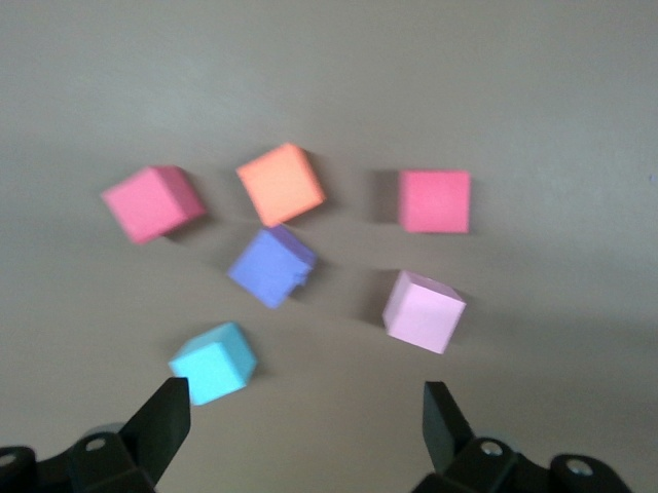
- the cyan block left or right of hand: left
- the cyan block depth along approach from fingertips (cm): 25.9
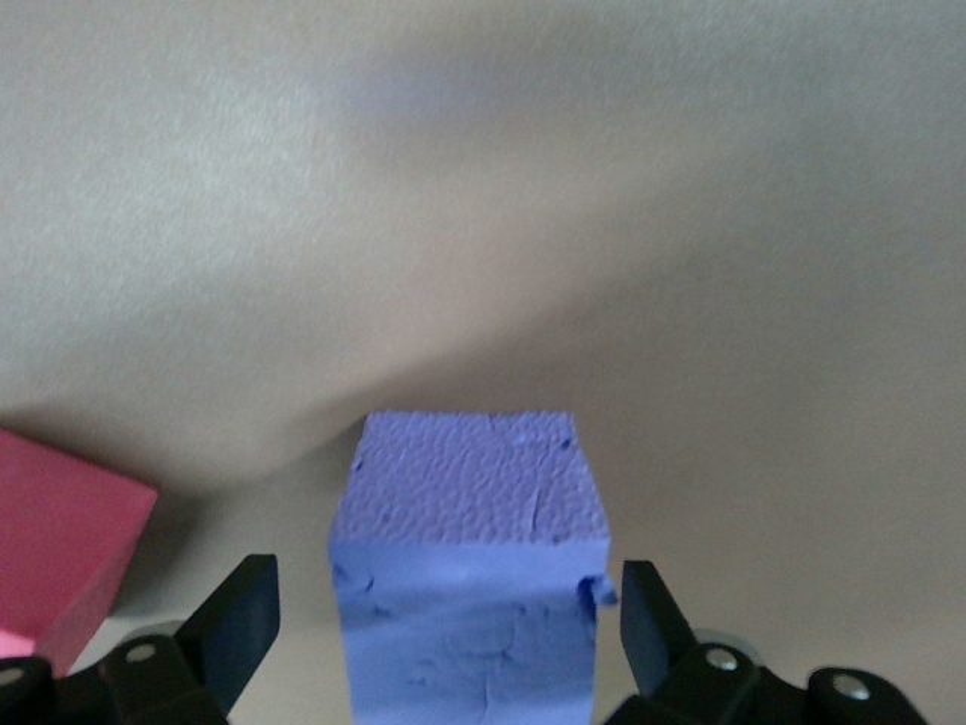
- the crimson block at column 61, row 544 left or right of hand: left
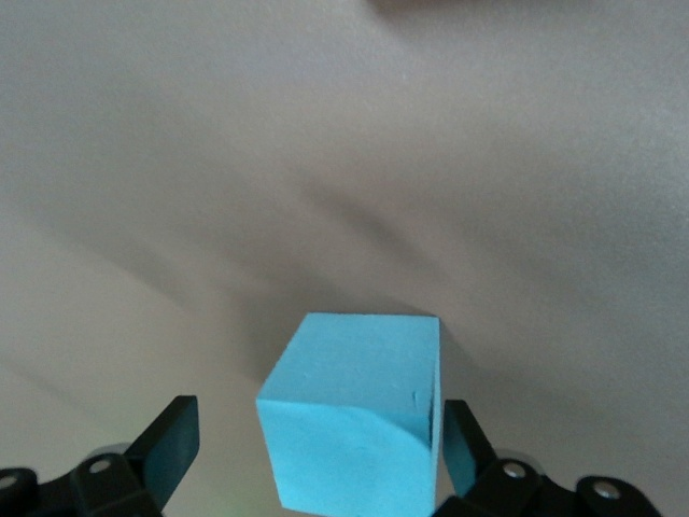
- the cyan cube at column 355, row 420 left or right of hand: right
